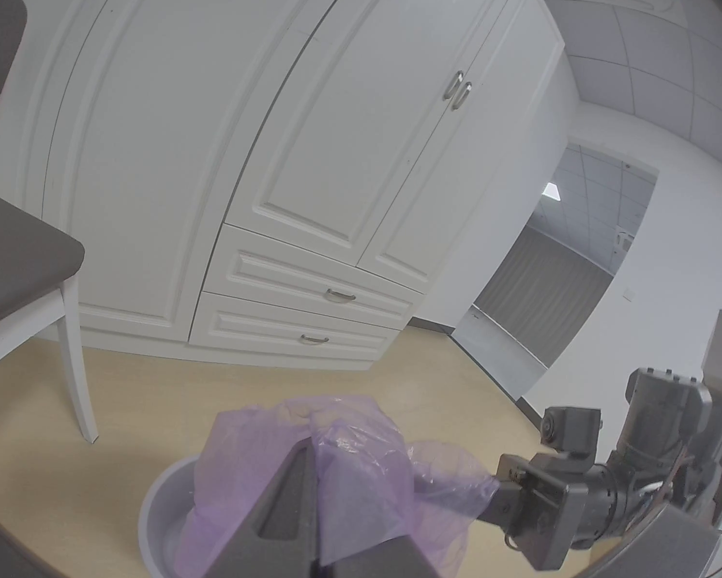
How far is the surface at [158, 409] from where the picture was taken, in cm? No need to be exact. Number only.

44

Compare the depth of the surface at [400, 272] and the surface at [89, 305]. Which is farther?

surface at [400, 272]

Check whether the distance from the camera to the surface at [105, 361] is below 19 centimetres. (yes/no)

no

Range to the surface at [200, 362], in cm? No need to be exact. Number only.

65

